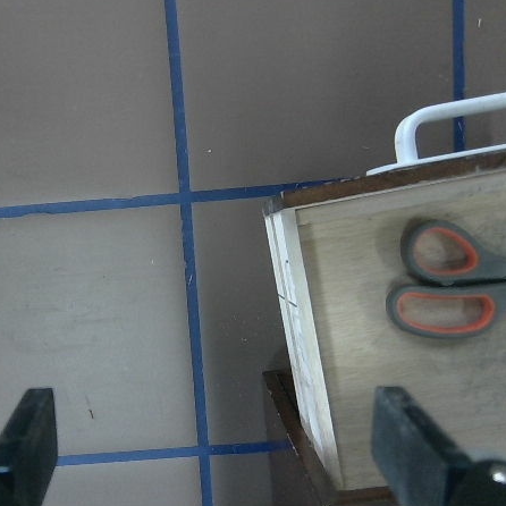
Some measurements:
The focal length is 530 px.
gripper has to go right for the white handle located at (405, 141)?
yes
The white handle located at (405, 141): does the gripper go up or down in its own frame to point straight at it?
up
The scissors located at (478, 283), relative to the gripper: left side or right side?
right
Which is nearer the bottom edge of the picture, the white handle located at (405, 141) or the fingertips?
the fingertips
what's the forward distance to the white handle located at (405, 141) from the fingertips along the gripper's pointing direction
~17.6 centimetres
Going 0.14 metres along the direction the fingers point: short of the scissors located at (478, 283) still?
yes
